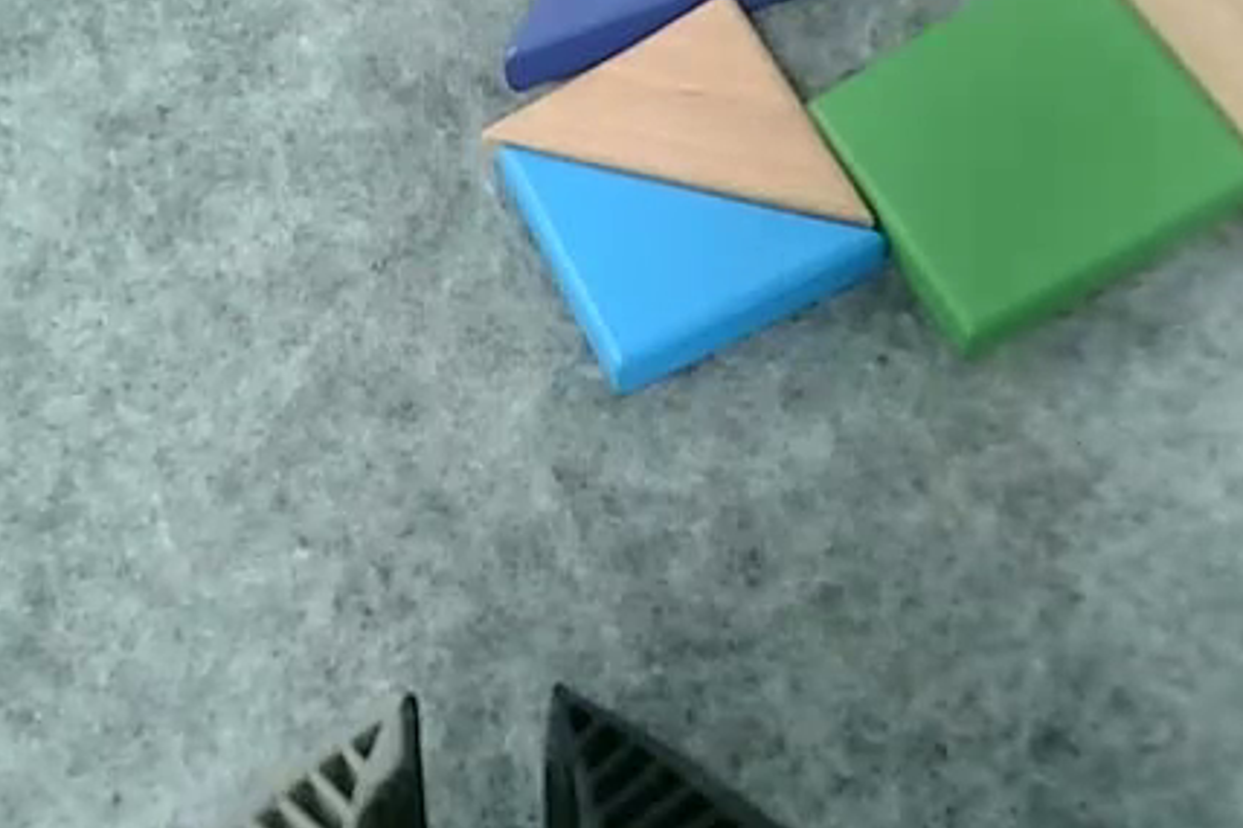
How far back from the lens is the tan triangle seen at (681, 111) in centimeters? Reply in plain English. The camera is 15.5 cm from the tan triangle seen at (681, 111).
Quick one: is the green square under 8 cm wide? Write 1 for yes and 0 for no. 1
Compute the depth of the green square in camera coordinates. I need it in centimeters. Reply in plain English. Roughly 14.6 cm from the viewpoint.
